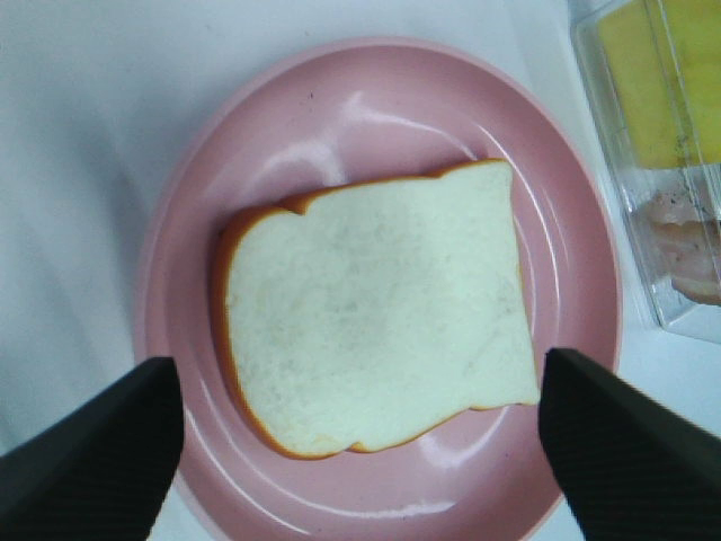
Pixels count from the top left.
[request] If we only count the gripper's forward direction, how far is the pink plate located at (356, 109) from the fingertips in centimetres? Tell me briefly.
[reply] Close to 13cm.
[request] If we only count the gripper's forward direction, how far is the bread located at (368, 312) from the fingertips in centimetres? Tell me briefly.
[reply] Close to 8cm.
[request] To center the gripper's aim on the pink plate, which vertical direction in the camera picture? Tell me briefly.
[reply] In the picture, up.
